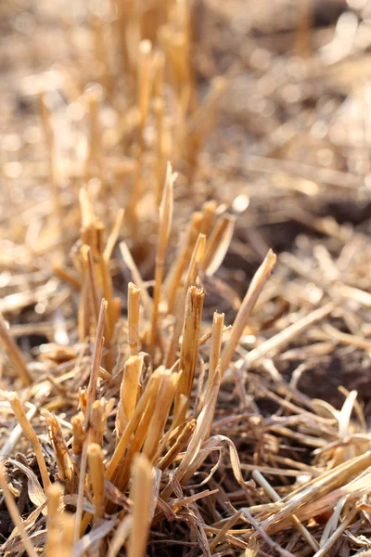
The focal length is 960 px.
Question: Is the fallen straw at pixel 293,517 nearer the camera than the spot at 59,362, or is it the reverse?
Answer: I'd say the fallen straw at pixel 293,517.

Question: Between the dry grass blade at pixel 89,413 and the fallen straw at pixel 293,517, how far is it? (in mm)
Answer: About 121 mm, straight-line.

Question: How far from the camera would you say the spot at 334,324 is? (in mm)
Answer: It's 649 mm away.

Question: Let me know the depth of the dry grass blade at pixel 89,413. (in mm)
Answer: Somewhere near 441 mm.

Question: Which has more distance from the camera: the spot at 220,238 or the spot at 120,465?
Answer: I'd go with the spot at 220,238.

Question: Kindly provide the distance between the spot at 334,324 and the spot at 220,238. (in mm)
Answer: Roughly 119 mm.

